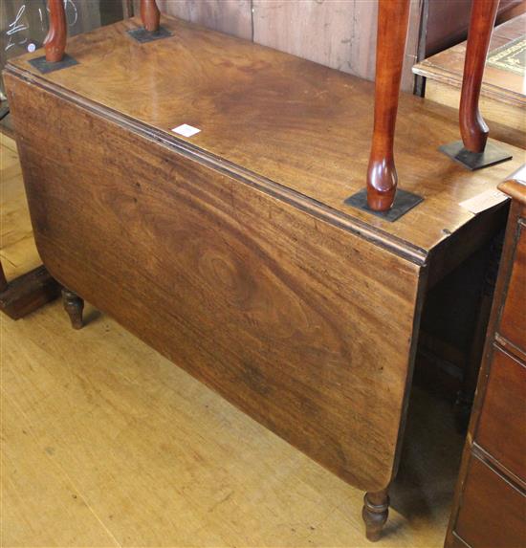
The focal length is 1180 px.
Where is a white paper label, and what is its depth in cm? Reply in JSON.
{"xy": [483, 201], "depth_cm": 215.2}
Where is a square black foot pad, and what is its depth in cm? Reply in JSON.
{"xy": [394, 211], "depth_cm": 213.2}
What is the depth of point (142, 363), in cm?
307.4
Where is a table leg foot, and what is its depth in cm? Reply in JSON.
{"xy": [375, 514], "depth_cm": 250.7}
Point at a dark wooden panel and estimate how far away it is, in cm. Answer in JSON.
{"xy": [226, 282], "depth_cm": 244.0}
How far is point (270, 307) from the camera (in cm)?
236.5
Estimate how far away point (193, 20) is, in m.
3.04
